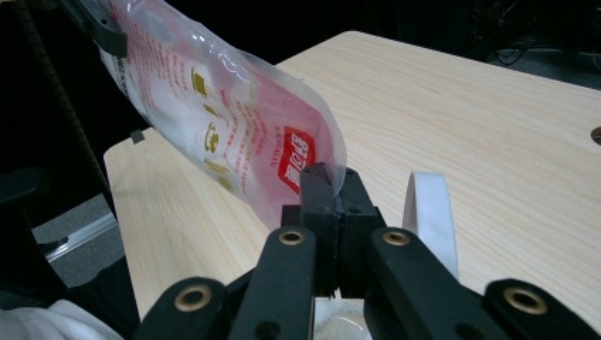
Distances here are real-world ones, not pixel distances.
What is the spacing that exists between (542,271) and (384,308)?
264 millimetres

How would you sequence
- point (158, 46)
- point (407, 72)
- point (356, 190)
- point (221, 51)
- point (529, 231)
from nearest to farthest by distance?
point (356, 190) < point (221, 51) < point (158, 46) < point (529, 231) < point (407, 72)

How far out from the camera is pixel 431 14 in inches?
57.60

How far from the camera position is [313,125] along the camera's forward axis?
0.117 meters

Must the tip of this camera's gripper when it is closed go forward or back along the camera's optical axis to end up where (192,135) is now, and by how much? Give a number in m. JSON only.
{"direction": "forward", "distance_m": 0.063}

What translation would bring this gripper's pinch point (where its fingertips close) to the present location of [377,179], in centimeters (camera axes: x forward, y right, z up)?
(25.7, 8.4, -0.5)

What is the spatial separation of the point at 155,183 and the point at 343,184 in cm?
43.0

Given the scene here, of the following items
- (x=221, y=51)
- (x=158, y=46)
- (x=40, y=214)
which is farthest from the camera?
(x=40, y=214)

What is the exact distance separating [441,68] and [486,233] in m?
0.331

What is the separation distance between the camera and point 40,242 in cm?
131.2

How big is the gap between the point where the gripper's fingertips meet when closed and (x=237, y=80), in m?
0.060

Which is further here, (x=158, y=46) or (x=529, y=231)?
(x=529, y=231)

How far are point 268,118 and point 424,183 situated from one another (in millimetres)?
70

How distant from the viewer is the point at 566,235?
272 mm

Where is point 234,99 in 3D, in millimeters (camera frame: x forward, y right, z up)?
(141, -30, 32)

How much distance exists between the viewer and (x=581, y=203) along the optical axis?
0.291m

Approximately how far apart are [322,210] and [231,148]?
0.097 meters

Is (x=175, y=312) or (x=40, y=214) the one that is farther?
(x=40, y=214)

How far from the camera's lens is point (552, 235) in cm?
27.5

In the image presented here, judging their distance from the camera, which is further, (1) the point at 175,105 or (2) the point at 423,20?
(2) the point at 423,20

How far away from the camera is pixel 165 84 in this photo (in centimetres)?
16.7

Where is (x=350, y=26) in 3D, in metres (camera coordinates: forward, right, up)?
(1.582, 0.262, 0.740)

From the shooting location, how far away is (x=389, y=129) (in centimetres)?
43.1

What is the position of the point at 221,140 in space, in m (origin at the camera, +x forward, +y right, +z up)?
(0.166, -0.042, 0.015)

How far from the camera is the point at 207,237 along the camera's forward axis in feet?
1.184

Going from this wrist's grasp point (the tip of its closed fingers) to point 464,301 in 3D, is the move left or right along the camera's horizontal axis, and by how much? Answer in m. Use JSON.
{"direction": "right", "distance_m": 0.019}

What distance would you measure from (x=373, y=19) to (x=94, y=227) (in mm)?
1609
